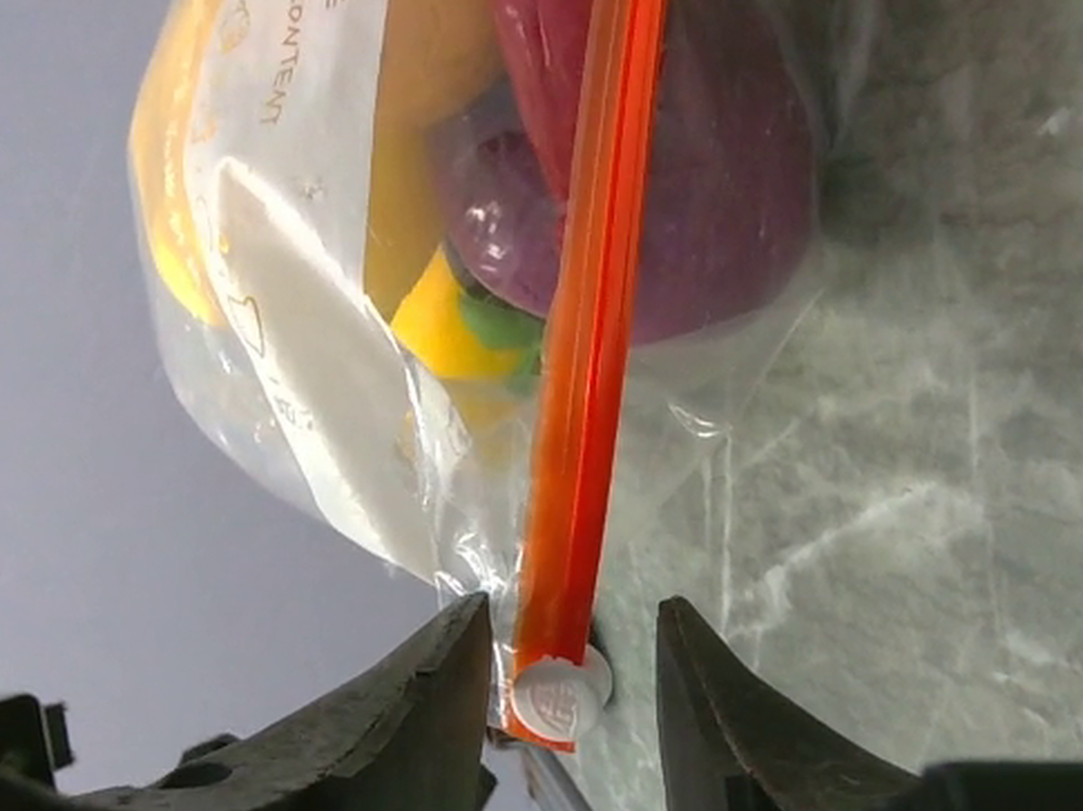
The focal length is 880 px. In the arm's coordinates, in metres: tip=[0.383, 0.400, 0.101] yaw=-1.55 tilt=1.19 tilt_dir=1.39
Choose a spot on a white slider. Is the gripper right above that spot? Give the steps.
White slider: pixel (557, 691)
Where the gripper would land: (960, 498)
Error right in the picture ≈ 0.018 m (measured in the arm's xy plane; from this camera angle, the point appears left of the landing spot)
Error up in the picture ≈ 0.005 m (measured in the arm's xy plane; from this camera angle, the point appears below the landing spot)
Picture right, in the arm's axes = (cos(yaw), sin(yaw)) = (cos(-1.55), sin(-1.55)) = (0.021, -1.000)
Picture up, in the arm's axes = (-sin(yaw), cos(yaw)) = (1.000, 0.021)
Move = error right × picture right + error up × picture up = 0.018 × (0.021, -1.000) + 0.005 × (1.000, 0.021) = (0.005, -0.018) m
Target = tip + move = (0.383, 0.400) + (0.005, -0.018) = (0.388, 0.382) m
Length of the move = √(0.005² + (-0.018)²) = 0.019 m
Lined up (within 0.02 m)? 0.019 < 0.02, so yes
